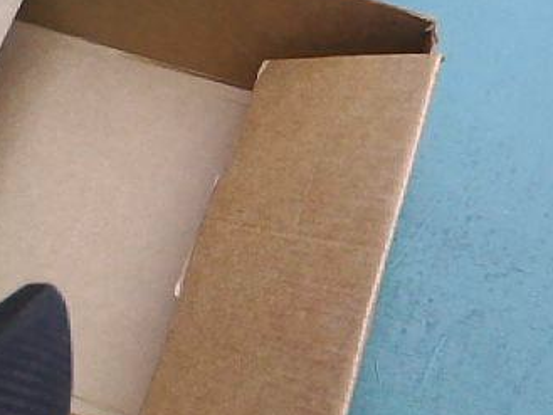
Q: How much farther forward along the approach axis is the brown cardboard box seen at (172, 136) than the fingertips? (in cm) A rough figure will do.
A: About 31 centimetres.
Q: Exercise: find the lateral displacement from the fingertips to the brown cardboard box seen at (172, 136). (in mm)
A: 77 millimetres to the left.
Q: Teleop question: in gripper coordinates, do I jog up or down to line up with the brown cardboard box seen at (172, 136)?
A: Down.
